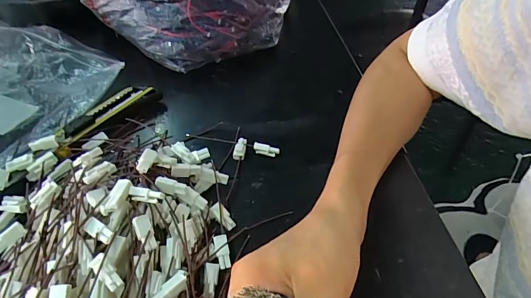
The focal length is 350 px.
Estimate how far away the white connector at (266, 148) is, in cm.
35.1
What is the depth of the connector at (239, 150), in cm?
35.5
